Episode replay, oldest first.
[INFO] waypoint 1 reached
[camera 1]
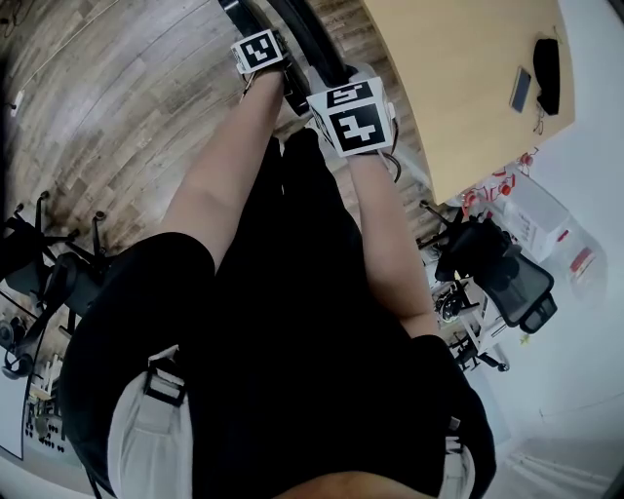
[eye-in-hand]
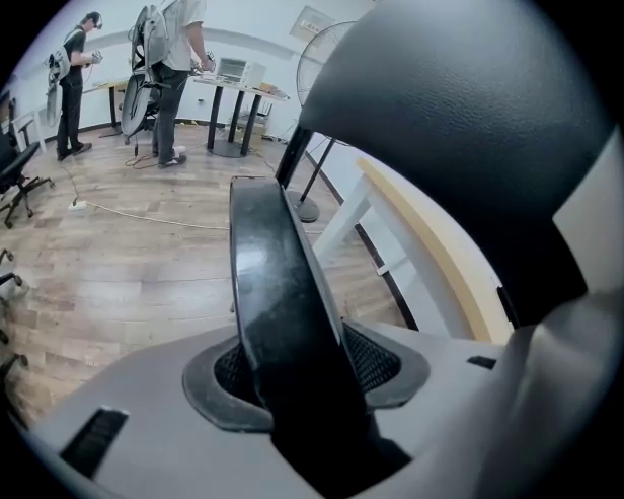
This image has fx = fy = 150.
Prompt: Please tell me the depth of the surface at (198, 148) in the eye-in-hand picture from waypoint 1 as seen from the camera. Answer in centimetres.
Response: 168.5

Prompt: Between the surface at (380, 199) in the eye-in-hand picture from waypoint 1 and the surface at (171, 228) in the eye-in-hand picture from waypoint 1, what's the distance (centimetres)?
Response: 125.1

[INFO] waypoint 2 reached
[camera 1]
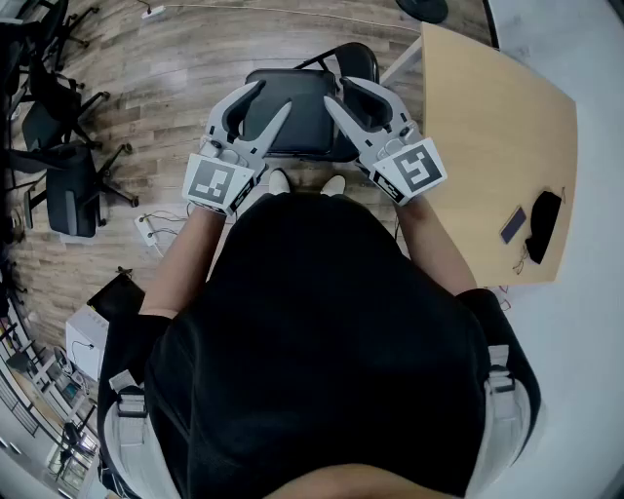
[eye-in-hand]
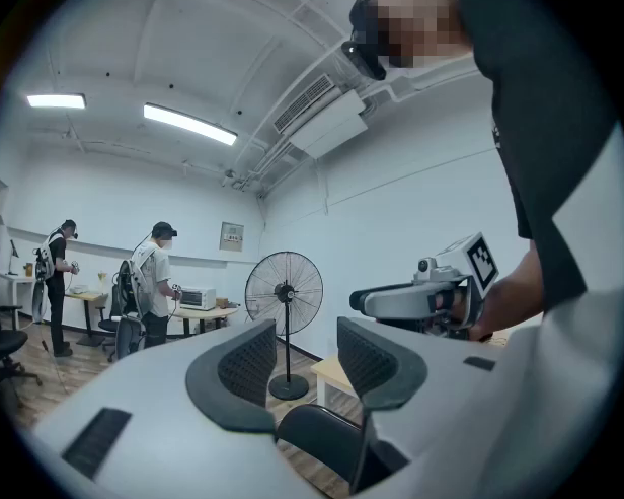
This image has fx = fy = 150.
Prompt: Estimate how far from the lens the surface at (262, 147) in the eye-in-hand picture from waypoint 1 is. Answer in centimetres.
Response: 213.9

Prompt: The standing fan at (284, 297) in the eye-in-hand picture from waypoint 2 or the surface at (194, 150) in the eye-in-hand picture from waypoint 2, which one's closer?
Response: standing fan at (284, 297) in the eye-in-hand picture from waypoint 2

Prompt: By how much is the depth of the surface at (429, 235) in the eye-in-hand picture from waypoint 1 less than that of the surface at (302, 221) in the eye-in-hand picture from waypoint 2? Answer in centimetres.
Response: 229.4

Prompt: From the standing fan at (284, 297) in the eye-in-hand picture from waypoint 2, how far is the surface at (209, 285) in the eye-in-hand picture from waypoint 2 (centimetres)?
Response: 212.3

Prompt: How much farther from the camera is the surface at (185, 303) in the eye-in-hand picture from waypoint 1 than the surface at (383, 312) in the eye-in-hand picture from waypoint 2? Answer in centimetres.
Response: 49.2

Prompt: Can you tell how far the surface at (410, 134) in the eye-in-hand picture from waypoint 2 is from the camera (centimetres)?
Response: 134.1

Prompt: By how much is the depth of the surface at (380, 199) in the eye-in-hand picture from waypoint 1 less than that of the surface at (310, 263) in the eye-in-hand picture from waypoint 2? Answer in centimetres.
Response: 123.4

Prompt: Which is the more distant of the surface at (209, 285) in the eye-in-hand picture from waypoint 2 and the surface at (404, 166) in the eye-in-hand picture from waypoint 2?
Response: surface at (209, 285) in the eye-in-hand picture from waypoint 2

